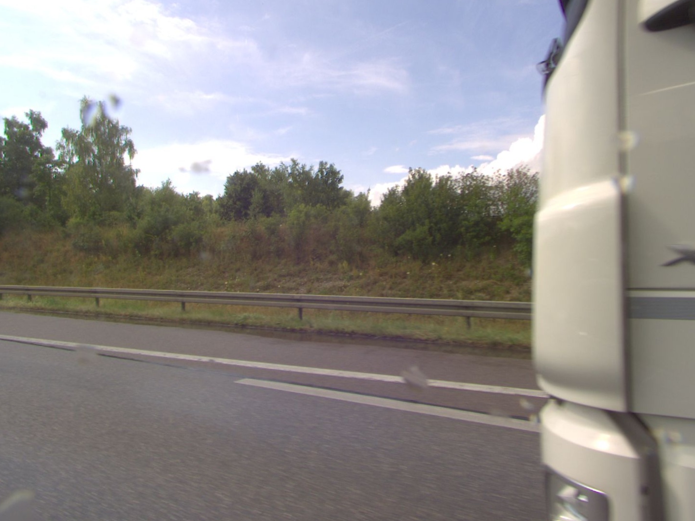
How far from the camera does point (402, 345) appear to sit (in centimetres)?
977

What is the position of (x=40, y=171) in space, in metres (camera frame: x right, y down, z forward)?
(-26.79, -7.48, 39.66)

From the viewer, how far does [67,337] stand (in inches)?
376

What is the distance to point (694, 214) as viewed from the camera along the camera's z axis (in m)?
1.27

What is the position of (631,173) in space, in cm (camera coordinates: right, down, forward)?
(65, -19, 113)

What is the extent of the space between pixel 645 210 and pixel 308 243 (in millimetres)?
20469

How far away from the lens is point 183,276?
863 inches

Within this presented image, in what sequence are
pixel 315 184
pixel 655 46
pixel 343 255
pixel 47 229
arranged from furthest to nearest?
pixel 315 184 → pixel 47 229 → pixel 343 255 → pixel 655 46

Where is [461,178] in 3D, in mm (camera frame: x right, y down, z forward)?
(4435, -3085, 18959)

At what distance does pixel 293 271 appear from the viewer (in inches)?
771

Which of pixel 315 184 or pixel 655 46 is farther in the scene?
pixel 315 184

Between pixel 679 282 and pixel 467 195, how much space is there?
17.2 meters

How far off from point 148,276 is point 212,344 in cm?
1558

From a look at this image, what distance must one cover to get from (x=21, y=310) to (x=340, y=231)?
41.6ft

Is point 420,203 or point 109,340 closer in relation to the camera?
point 109,340

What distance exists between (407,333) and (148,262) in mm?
18523

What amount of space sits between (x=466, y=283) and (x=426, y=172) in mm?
5788

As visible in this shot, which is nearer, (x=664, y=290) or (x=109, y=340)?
(x=664, y=290)

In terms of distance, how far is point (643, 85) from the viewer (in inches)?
50.9

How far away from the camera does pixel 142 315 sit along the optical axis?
13152 millimetres

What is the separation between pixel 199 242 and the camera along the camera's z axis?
24387mm

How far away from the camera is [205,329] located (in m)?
11.9

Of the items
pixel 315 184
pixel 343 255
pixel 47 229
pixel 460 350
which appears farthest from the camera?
pixel 315 184
